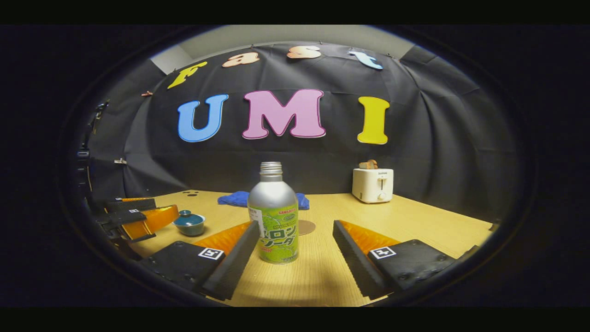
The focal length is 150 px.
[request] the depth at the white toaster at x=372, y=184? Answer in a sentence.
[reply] I'd say 49 cm.
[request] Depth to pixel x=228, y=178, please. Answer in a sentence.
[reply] I'd estimate 67 cm.
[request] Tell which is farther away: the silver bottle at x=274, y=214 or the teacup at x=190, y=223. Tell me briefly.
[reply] the teacup
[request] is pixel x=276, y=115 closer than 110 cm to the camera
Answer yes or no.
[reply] Yes
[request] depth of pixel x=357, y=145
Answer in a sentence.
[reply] It's 64 cm away.
